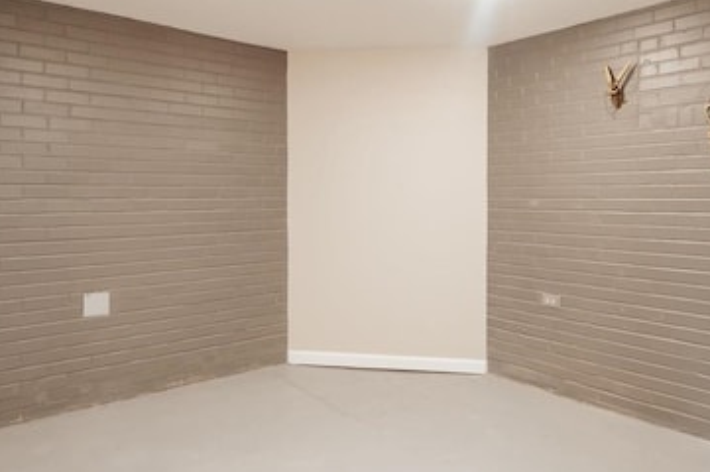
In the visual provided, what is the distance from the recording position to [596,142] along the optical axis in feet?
11.7

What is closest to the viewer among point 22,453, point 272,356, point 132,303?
point 22,453

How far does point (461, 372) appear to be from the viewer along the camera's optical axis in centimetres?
431

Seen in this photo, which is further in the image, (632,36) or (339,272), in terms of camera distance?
(339,272)

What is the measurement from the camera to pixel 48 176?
139 inches

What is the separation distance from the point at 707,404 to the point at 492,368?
146 cm

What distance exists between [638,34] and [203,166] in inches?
111

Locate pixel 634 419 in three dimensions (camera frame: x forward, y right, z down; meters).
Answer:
(3.38, 1.58, 1.04)

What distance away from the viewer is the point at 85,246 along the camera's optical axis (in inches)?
145

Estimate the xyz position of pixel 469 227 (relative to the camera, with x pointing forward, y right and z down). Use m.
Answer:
(4.29, 0.82, -0.06)

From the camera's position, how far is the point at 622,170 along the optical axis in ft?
11.3

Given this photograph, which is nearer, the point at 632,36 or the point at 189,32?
the point at 632,36

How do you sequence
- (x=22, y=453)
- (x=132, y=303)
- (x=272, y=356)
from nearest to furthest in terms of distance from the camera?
(x=22, y=453)
(x=132, y=303)
(x=272, y=356)

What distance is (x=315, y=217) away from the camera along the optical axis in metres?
4.57

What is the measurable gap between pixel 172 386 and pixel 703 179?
338 cm

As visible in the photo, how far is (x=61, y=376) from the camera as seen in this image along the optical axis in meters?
3.60

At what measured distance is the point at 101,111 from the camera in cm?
369

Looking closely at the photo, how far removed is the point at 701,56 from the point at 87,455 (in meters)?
3.64

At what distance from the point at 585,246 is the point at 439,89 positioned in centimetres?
151

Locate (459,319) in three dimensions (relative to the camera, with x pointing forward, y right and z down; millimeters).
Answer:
(4329, 750, 594)

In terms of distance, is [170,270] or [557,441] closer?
[557,441]

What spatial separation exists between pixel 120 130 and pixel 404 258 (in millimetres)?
2052

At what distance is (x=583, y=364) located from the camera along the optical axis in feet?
12.1
